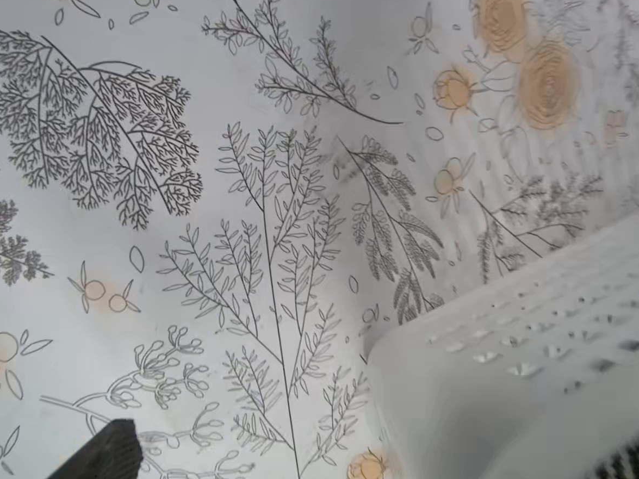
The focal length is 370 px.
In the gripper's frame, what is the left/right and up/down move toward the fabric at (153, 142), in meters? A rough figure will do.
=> To center the fabric at (153, 142) on the tool axis, the gripper moves 0.05 m left and 0.05 m up.
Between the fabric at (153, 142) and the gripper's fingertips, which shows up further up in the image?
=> In the image, the fabric at (153, 142) appears further up.
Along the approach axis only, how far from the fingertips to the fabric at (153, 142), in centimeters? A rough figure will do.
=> 7 cm.
